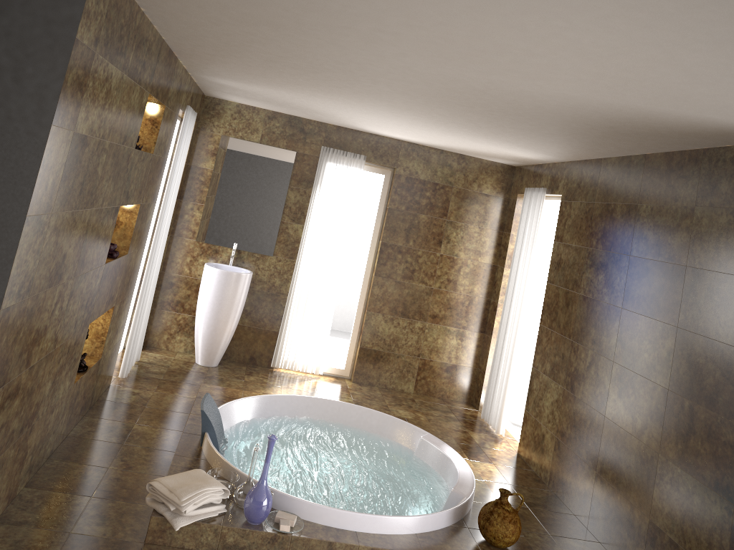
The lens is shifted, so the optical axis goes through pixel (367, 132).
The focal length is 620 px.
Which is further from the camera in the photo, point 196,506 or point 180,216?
point 180,216

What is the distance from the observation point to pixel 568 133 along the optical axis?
4.19m

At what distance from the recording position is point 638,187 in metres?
4.32

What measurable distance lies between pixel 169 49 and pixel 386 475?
10.3 ft

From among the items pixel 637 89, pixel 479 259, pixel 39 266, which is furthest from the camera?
pixel 479 259

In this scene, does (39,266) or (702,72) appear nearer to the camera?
(702,72)

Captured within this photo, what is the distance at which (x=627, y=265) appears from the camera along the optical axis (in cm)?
424

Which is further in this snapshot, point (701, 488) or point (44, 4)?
point (701, 488)

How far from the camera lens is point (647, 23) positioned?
2.02 metres

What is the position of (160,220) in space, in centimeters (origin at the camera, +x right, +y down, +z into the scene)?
(-169, 72, 507)

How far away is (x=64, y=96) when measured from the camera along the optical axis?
2456 mm

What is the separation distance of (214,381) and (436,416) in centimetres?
203

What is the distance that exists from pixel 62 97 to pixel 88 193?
0.79 metres

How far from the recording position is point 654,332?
3.81m

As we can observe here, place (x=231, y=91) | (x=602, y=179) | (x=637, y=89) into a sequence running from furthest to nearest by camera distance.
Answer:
(x=231, y=91), (x=602, y=179), (x=637, y=89)

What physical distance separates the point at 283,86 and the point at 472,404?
12.8 feet

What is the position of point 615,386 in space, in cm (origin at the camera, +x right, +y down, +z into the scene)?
(163, 167, 407)

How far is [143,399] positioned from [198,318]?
1.16m

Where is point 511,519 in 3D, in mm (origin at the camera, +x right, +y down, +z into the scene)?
(759, 2036, 3257)

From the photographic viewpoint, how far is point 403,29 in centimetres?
264

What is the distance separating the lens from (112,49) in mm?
2937

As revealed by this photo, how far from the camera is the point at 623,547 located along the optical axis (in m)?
3.64

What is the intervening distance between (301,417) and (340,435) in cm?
37
